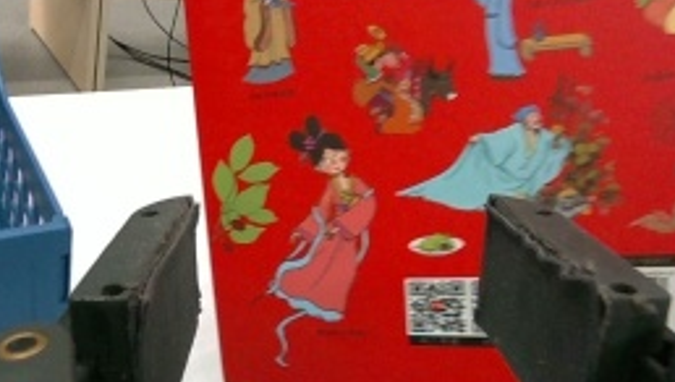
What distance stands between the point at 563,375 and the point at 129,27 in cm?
238.9

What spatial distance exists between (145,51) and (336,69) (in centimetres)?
207.0

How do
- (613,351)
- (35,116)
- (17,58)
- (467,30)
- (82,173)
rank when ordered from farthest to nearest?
1. (17,58)
2. (35,116)
3. (82,173)
4. (467,30)
5. (613,351)

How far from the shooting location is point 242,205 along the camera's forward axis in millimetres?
210

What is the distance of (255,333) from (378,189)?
0.246 feet

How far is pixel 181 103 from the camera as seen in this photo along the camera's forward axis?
0.47 m

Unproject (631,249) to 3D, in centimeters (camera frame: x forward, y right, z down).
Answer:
(18.8, 9.4, 1.9)

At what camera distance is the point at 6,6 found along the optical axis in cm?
208.2

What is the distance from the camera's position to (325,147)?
0.20 meters

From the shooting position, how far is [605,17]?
0.18 metres

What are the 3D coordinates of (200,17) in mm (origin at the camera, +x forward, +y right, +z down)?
(200, -49, -62)

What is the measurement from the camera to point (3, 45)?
183.2cm

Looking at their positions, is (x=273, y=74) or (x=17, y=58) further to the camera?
(x=17, y=58)

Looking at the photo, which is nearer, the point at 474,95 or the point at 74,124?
the point at 474,95

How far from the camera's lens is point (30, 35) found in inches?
76.61

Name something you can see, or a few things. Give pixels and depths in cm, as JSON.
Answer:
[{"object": "red book", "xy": [472, 79], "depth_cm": 18.7}]

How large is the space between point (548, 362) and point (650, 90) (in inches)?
4.97

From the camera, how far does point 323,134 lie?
0.652 ft
